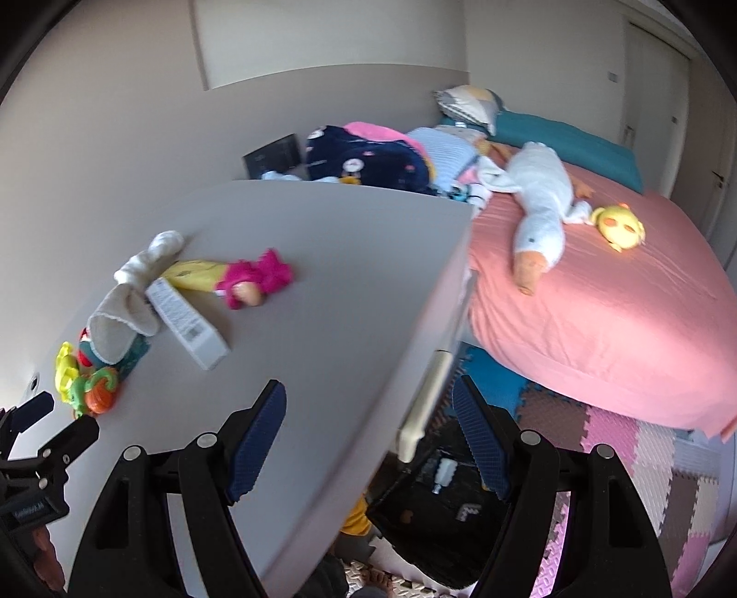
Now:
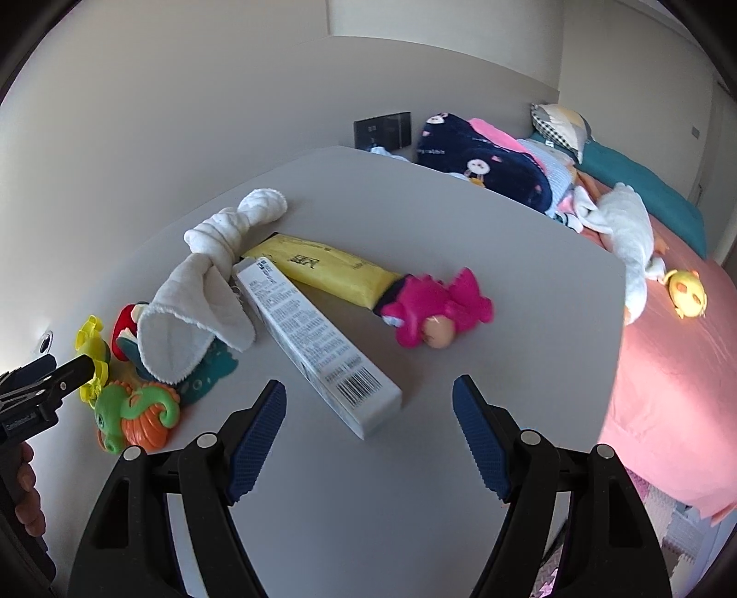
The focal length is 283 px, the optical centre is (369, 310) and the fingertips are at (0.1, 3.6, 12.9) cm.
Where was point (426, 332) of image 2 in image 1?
[237, 295]
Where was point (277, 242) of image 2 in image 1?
[174, 266]
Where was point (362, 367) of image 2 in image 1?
[197, 322]
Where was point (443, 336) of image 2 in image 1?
[252, 296]
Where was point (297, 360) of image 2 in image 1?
[173, 331]
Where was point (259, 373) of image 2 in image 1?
[162, 350]
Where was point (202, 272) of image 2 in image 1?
[126, 295]
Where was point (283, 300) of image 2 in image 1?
[166, 298]
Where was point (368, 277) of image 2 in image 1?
[216, 272]
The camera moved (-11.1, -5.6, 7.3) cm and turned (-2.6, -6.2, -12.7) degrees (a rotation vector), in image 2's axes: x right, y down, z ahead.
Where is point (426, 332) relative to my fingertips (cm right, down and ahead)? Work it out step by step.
Same point in image 1: (237, 295)
Lens distortion: too large to triangulate
Estimated depth ≈ 15.6 cm
Right of the camera = (x − centre x) × depth / focal length = (426 − 369) × 15.6 / 283 = 3.1 cm
Down from the camera = (y − centre y) × depth / focal length = (332 − 310) × 15.6 / 283 = 1.2 cm
From the fingertips = (right, down, depth) − fingertips = (3.1, 1.2, 15.6) − (0.1, 3.6, 12.9) = (3.0, -2.4, 2.7) cm
If I closed now, would that point be between the fingertips? no
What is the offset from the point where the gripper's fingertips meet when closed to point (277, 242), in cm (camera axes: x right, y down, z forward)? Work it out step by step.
Same point in image 1: (174, 266)
Lens distortion: too large to triangulate
Estimated depth ≈ 23.4 cm
Right of the camera ≈ -8.1 cm
Down from the camera ≈ -6.0 cm
From the fingertips = (right, down, depth) − fingertips = (-8.1, -6.0, 23.4) − (0.1, 3.6, 12.9) = (-8.2, -9.6, 10.5) cm
If I closed now, would that point be between the fingertips? no
